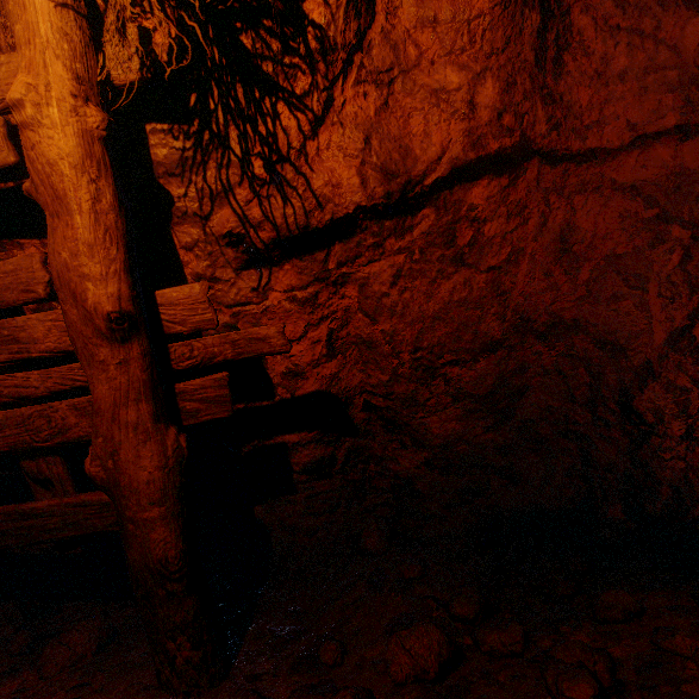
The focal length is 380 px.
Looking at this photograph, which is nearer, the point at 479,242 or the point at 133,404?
the point at 133,404

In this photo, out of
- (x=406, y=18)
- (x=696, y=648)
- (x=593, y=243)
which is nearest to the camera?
(x=696, y=648)

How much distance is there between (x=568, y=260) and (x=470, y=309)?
28.8 inches

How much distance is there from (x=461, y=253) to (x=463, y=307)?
0.35 metres

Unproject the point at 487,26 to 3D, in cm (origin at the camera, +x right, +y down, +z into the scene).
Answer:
(73, -171, 205)

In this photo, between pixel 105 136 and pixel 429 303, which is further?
pixel 429 303

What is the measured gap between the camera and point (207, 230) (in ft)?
7.73

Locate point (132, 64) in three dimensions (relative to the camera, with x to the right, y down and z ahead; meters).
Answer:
(-1.07, -1.41, 1.91)

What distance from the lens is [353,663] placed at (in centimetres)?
199

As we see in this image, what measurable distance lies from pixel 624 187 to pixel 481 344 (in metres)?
1.33

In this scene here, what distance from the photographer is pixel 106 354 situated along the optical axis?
1.79 meters

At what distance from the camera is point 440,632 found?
1.84m

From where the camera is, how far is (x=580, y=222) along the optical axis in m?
2.47

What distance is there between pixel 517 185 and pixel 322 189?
118cm

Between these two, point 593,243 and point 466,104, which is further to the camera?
point 593,243

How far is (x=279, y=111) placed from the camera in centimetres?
211

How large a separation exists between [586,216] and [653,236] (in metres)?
0.46

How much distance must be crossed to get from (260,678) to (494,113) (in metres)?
3.33

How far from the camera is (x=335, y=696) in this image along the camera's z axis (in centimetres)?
163

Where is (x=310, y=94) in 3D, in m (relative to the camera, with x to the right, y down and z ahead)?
(-0.21, -1.38, 2.08)

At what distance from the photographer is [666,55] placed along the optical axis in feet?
7.38

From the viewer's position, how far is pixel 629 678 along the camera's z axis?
156cm

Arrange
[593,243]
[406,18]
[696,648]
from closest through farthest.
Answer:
[696,648] → [406,18] → [593,243]
